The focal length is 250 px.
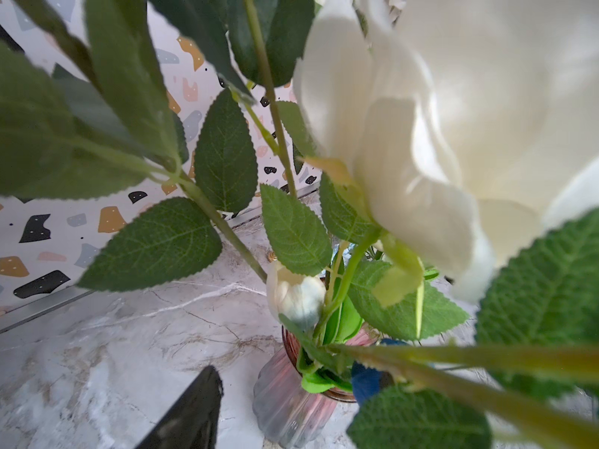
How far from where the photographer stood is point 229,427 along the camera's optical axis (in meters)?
0.313

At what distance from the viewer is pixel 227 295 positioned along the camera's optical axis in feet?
1.429

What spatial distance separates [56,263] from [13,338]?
0.098m

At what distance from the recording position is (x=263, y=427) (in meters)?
0.311

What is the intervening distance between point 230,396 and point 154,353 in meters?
0.122

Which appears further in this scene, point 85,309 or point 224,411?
point 85,309

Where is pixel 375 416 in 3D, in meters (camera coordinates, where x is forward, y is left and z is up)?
(0.073, -0.023, -0.054)

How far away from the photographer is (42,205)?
0.310m

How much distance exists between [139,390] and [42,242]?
22.3 cm

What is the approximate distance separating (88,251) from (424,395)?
1.570ft

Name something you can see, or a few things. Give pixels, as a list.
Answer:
- small blue bud [367, 378]
- vase [286, 405]

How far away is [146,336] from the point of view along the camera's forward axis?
14.20 inches

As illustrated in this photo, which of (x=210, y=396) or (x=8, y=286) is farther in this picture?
(x=8, y=286)

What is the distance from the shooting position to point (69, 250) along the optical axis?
36.2 centimetres

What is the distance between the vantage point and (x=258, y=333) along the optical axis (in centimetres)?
40.3

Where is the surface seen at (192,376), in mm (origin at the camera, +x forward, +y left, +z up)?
(341, 147, -197)

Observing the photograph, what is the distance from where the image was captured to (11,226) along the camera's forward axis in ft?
0.974

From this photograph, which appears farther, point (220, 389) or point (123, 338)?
point (123, 338)
